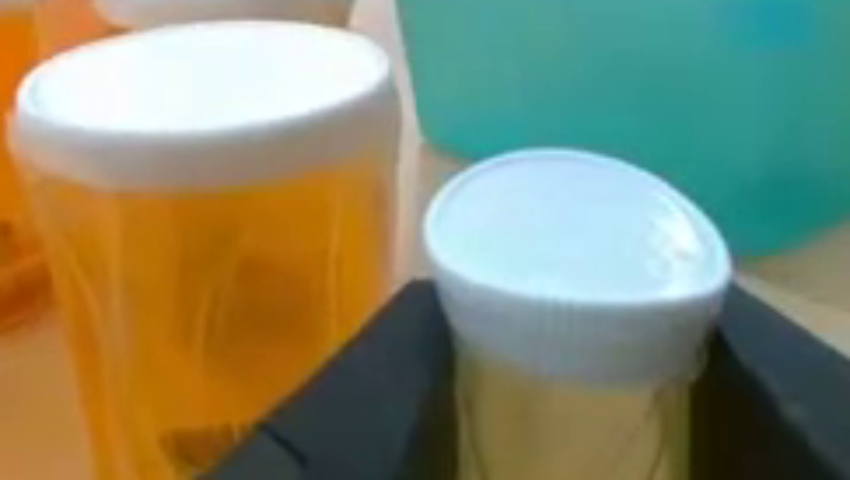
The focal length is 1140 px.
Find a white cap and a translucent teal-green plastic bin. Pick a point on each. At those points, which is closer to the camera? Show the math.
White cap: at (578, 254), depth ≈ 9.5 cm
Translucent teal-green plastic bin: at (788, 71), depth ≈ 22.3 cm
Comparison: 9.5 < 22.3
Answer: white cap
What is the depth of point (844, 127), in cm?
24.4
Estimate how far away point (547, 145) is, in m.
0.273
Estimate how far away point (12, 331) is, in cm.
21.7
